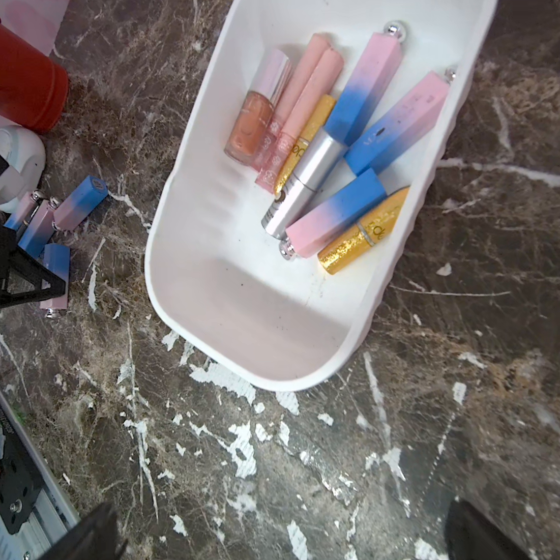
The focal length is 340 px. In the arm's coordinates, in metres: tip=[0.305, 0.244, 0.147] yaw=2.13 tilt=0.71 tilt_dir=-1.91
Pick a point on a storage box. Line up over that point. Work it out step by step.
Storage box: at (275, 318)
Going straight down, the gripper lands at: (386, 395)
Gap right in the image ≈ -0.081 m
Gap up in the image ≈ 0.046 m
Image right, in the arm's axes = (cos(yaw), sin(yaw)) = (cos(2.13), sin(2.13)) = (-0.531, 0.848)
Image up, in the arm's axes = (-sin(yaw), cos(yaw)) = (-0.848, -0.531)
Move = gap right * image right + gap up * image up = -0.081 * (-0.531, 0.848) + 0.046 * (-0.848, -0.531) = (0.004, -0.093) m
Goal = tip + move = (0.305, 0.244) + (0.004, -0.093) = (0.309, 0.151) m
Length of the move = sqrt(0.004^2 + (-0.093)^2) = 0.093 m
Lined up already (within 0.02 m)? 0.093 >= 0.02, so no
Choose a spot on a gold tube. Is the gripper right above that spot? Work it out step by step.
Gold tube: at (323, 108)
Going straight down, the gripper lands at: (386, 395)
Gap right in the image ≈ -0.039 m
Gap up in the image ≈ 0.186 m
Image right, in the arm's axes = (cos(yaw), sin(yaw)) = (cos(2.13), sin(2.13)) = (-0.531, 0.848)
Image up, in the arm's axes = (-sin(yaw), cos(yaw)) = (-0.848, -0.531)
Move = gap right * image right + gap up * image up = -0.039 * (-0.531, 0.848) + 0.186 * (-0.848, -0.531) = (-0.137, -0.132) m
Goal = tip + move = (0.305, 0.244) + (-0.137, -0.132) = (0.168, 0.112) m
Length of the move = sqrt((-0.137)^2 + (-0.132)^2) = 0.190 m
Lined up (within 0.02 m)? 0.190 >= 0.02, so no
